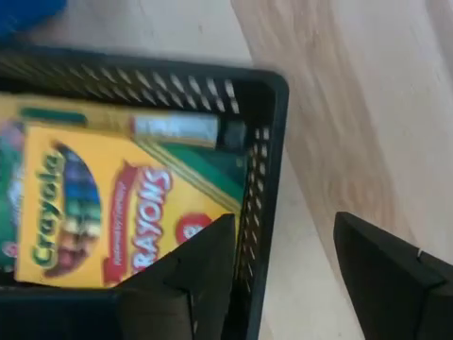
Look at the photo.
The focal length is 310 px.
If the yellow-and-green pack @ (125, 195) were slid left in the camera's view with the gripper held still, would the two get closer?
A: no
B: yes
Answer: A
Which border of the frame, right or left, lies nearest the yellow-and-green pack?
A: left
B: right
Answer: A
